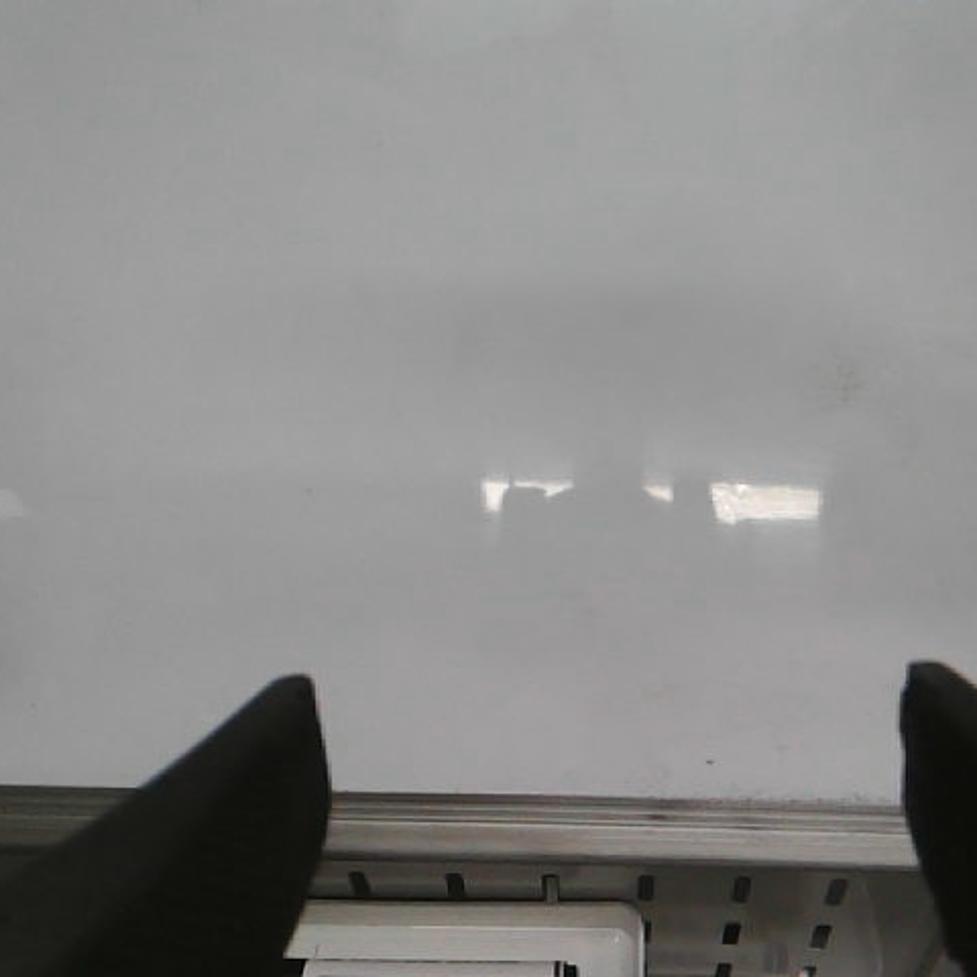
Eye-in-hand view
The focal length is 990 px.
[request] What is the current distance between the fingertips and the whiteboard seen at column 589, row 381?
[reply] 0.191 m from the fingertips.
